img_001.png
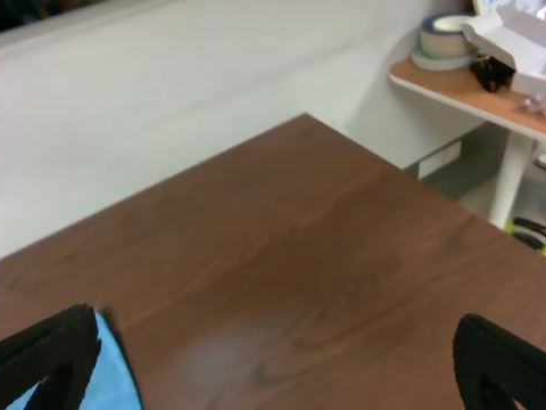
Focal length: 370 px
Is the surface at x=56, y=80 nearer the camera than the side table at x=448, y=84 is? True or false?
True.
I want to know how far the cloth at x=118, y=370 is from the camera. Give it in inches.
22 in.
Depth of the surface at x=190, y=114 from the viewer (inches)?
34 in.
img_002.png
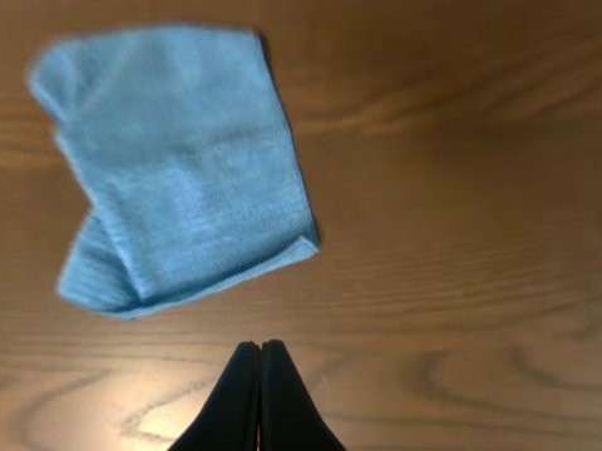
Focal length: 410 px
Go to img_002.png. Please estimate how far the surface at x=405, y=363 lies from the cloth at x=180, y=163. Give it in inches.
9 in.
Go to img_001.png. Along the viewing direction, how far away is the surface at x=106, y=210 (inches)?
34 in.
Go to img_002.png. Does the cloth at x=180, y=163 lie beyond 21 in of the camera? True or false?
False.
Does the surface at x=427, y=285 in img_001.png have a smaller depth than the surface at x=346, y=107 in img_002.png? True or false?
False.
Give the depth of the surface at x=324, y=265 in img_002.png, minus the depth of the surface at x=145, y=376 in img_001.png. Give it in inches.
-8 in.
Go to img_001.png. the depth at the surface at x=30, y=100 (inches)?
27 in.
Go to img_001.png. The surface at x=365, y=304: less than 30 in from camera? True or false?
True.
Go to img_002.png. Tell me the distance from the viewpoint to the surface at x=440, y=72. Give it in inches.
14 in.
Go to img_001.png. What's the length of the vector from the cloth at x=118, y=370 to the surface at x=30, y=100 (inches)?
20 in.
